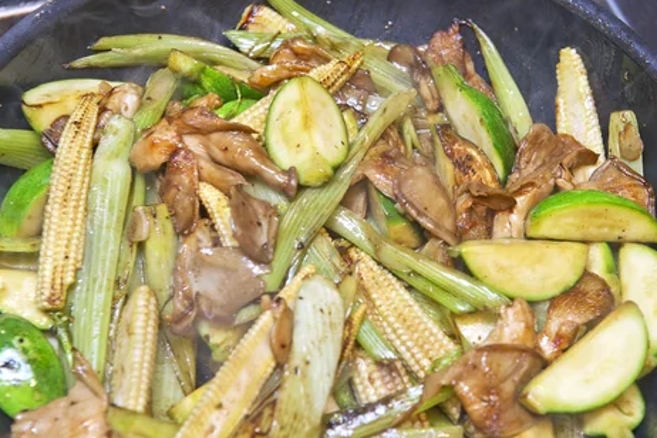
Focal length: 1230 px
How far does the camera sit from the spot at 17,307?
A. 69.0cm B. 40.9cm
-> B. 40.9cm
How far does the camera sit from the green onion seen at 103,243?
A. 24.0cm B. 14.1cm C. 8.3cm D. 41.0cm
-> D. 41.0cm
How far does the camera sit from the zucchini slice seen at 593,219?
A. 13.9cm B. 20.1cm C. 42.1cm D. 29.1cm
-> C. 42.1cm
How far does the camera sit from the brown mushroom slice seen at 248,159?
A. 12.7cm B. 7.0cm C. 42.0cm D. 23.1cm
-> C. 42.0cm
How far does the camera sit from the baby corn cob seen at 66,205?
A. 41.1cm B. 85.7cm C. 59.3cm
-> A. 41.1cm
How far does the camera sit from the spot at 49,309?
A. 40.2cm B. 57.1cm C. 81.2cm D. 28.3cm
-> A. 40.2cm
